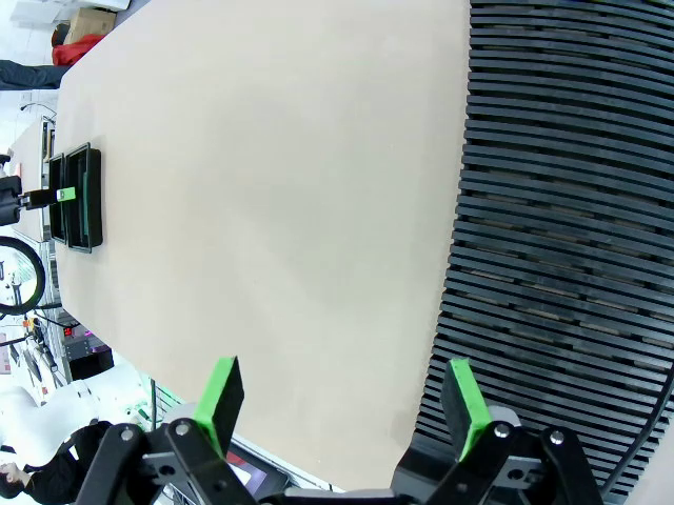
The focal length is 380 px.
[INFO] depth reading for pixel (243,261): 37.0cm
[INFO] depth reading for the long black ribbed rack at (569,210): 19.0cm
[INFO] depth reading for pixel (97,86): 54.4cm
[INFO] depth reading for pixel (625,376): 17.6cm
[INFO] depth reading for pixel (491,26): 19.3cm
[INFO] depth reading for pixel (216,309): 40.5cm
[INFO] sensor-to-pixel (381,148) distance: 27.2cm
